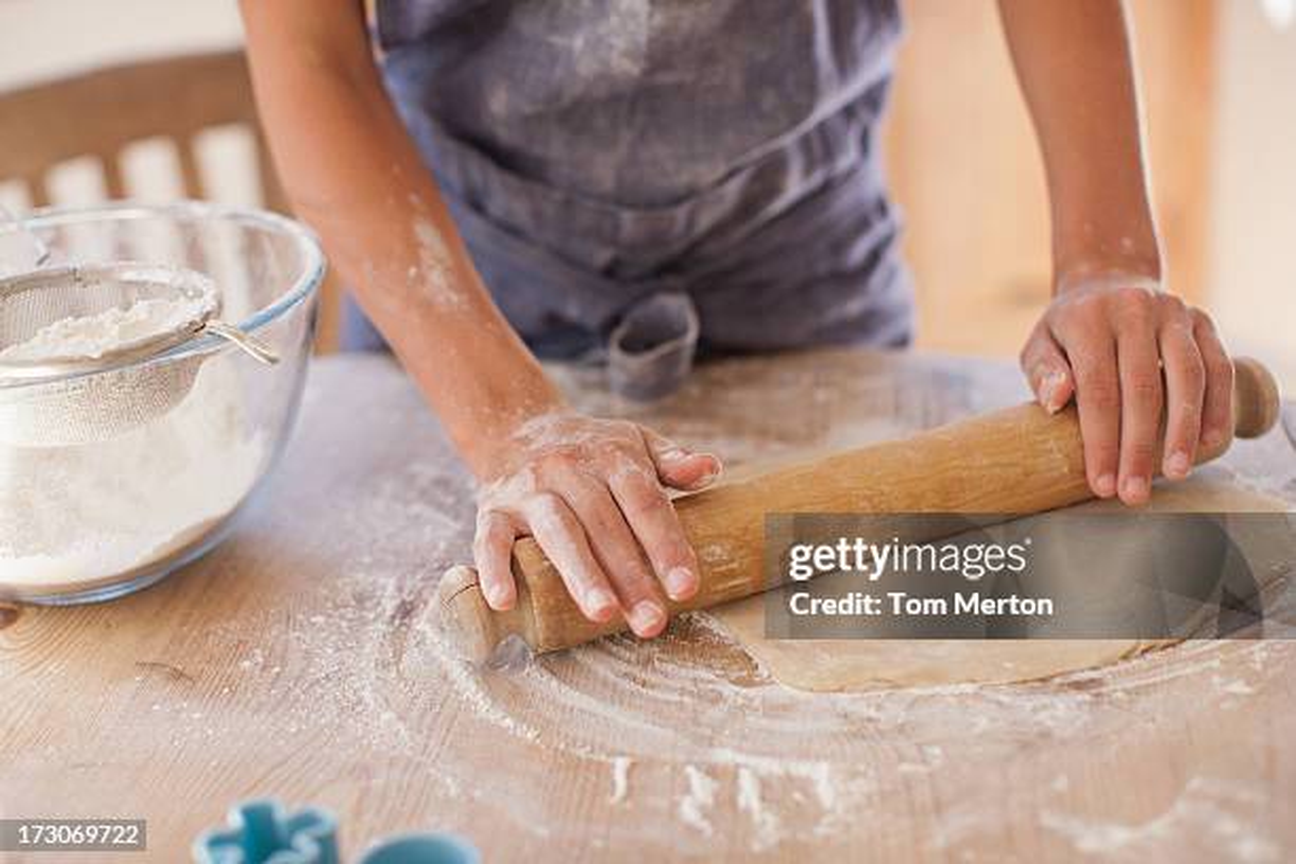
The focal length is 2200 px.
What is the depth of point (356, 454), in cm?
117.4
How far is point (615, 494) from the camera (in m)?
0.963
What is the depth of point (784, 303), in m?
1.271
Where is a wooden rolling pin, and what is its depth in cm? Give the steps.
Position in the image: (833, 481)
Opposite edges: (445, 621), (1271, 380)
Size in the image = sqrt((1271 - 445)**2 + (621 - 380)**2) = 860 px
True size ~ 39.0 cm
Depth = focal length * true size / size in the image = 2200 * 39.0 / 860 = 99.8 cm
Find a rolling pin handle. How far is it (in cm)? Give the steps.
Position in the image: (469, 617)
Opposite edges: (450, 568), (486, 661)
Size in the image = sqrt((486 - 450)**2 + (661 - 568)**2) = 100 px
True size ~ 4.3 cm
Depth = focal length * true size / size in the image = 2200 * 4.3 / 100 = 94.6 cm
